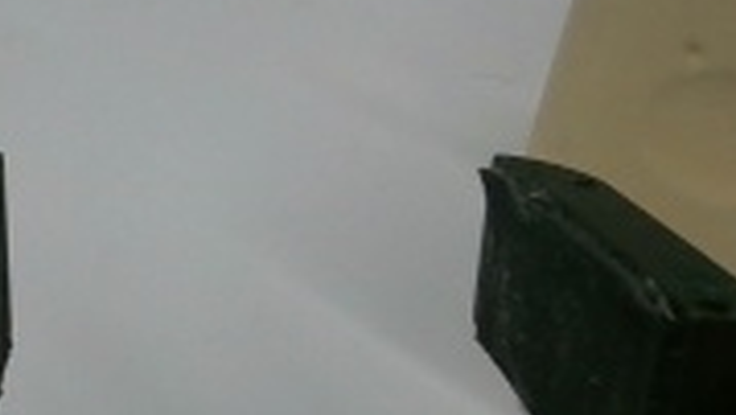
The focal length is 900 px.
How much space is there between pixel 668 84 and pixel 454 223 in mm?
80

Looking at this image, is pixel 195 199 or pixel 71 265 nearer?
pixel 71 265

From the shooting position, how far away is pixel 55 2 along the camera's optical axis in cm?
32.5

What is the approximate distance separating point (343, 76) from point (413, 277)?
8.9 centimetres

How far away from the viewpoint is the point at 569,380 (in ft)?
0.295

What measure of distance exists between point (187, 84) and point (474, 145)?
0.315ft

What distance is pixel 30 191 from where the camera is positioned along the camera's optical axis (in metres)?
0.256

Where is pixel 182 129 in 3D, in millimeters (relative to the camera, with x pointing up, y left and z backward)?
(25, 59, -282)

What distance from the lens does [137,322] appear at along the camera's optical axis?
229 millimetres

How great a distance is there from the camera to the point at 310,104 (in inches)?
11.70

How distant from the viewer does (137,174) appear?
0.873 feet

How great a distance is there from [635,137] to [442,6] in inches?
5.71

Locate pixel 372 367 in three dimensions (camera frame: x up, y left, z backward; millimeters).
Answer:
(-39, 0, -229)

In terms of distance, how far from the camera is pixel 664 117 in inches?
8.23

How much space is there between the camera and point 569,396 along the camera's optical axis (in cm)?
9.0

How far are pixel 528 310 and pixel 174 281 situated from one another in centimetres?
15.9

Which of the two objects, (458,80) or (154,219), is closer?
(154,219)

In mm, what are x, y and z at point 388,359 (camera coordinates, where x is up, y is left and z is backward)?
(-38, -4, -231)

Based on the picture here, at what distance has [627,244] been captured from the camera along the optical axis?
86 millimetres

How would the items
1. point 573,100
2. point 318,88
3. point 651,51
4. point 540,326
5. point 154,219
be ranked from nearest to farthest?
point 540,326 → point 651,51 → point 573,100 → point 154,219 → point 318,88

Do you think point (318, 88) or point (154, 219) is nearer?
point (154, 219)

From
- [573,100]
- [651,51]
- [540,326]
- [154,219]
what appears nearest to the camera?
[540,326]
